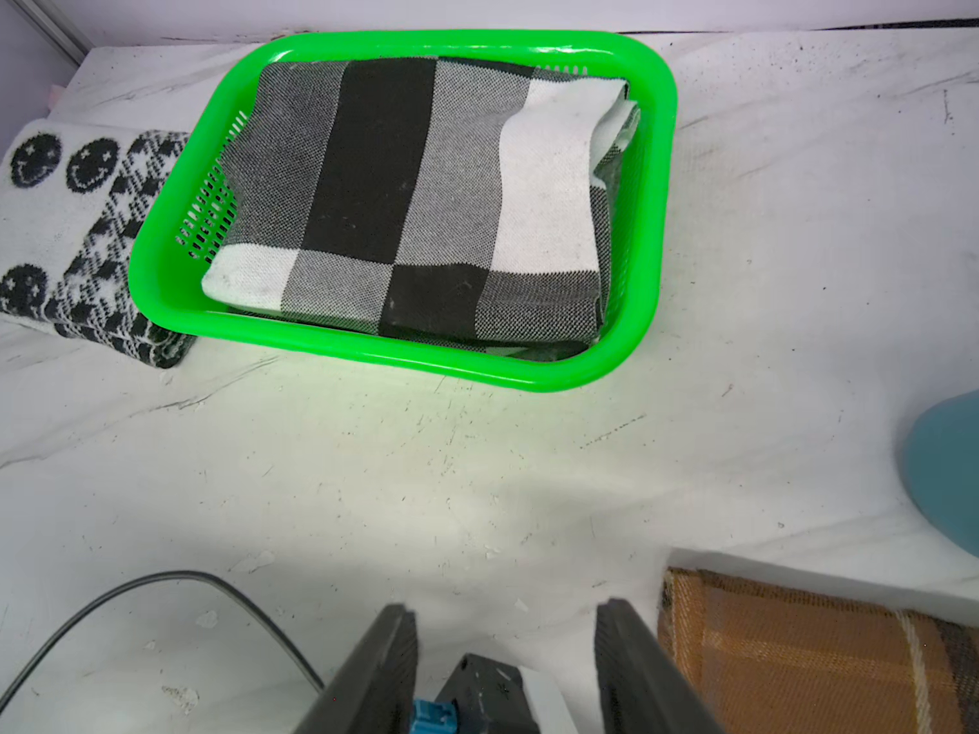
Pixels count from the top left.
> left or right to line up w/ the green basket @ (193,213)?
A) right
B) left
B) left
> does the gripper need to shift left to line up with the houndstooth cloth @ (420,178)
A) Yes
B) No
A) Yes
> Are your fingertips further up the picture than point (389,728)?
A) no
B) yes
B) yes
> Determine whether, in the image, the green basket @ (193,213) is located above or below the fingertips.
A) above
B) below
A) above
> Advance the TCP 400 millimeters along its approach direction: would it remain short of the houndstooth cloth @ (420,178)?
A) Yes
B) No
B) No
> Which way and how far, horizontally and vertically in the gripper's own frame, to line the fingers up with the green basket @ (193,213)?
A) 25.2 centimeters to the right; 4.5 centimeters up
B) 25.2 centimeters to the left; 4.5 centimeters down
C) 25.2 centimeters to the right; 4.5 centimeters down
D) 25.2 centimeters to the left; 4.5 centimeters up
D) 25.2 centimeters to the left; 4.5 centimeters up
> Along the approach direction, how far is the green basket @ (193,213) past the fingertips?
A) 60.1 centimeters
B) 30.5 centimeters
B) 30.5 centimeters
